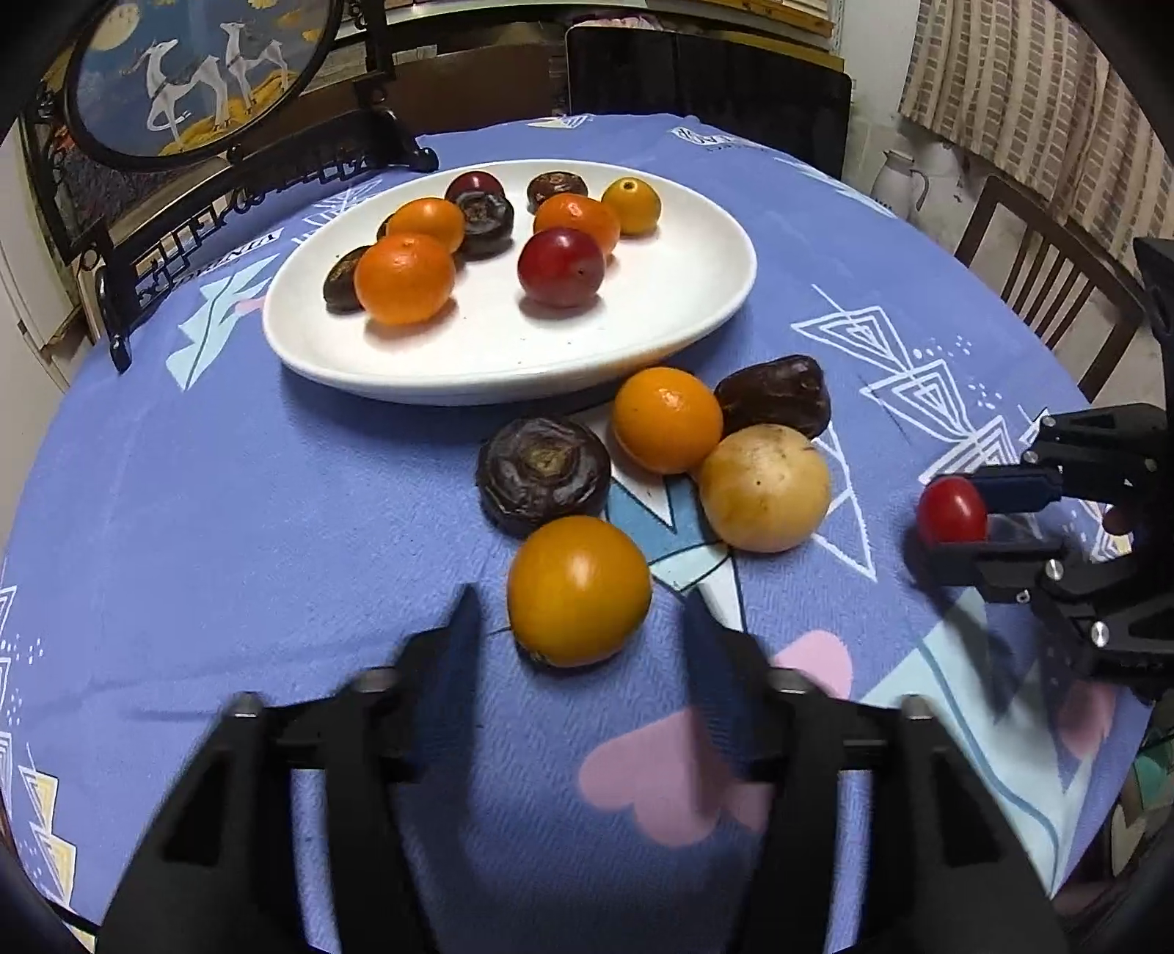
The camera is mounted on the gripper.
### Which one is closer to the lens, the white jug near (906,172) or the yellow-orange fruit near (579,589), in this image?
the yellow-orange fruit

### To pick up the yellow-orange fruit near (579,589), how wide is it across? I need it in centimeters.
3.6 cm

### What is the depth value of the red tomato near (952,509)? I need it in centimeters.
11.0 cm

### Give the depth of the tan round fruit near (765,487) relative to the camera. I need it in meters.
0.118 m

